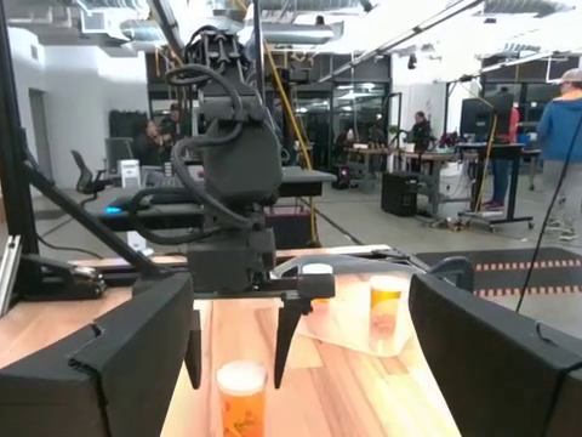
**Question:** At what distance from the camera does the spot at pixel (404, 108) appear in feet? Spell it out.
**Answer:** eighteen feet

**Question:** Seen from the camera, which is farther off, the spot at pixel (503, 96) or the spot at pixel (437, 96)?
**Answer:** the spot at pixel (437, 96)

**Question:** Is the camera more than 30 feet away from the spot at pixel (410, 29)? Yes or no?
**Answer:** no

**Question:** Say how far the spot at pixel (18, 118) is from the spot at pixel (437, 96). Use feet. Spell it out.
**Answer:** eighteen feet

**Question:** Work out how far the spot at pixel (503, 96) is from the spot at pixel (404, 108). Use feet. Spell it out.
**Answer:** five feet

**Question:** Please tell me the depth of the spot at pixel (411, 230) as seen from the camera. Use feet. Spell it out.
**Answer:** fourteen feet

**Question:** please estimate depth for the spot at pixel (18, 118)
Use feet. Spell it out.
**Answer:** two feet

